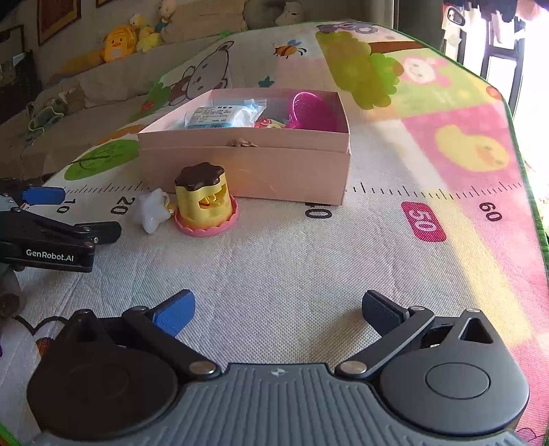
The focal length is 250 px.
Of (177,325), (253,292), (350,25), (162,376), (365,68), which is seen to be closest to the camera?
(162,376)

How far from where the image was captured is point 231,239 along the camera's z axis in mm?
200

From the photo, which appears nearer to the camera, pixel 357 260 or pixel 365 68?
pixel 357 260

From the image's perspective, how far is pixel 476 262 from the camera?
17.1cm

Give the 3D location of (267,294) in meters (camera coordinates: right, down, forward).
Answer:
(-0.006, 0.040, 0.161)

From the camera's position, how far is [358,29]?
448 mm

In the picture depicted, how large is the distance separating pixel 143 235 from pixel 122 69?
5.042ft

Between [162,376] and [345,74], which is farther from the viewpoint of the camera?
[345,74]

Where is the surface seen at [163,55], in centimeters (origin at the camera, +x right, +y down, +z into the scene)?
(-61.2, -93.8, 102.4)

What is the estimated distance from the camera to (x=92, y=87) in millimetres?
1144

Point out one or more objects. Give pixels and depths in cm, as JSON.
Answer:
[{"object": "mat", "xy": [308, 267], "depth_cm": 17.8}, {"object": "blue-and-white packet", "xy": [219, 115], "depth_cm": 24.9}, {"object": "magenta toy", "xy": [312, 111], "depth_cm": 32.3}, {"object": "pink open box", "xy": [261, 171], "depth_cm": 21.6}, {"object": "white star", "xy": [153, 209], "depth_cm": 19.5}]

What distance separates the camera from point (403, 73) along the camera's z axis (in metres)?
0.39

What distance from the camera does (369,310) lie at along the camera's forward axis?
128 millimetres

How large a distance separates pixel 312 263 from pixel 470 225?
17.5 centimetres

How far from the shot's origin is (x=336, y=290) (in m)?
0.16

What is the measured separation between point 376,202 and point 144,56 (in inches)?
58.99

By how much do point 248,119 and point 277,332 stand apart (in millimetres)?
221

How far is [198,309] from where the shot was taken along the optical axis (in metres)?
0.15
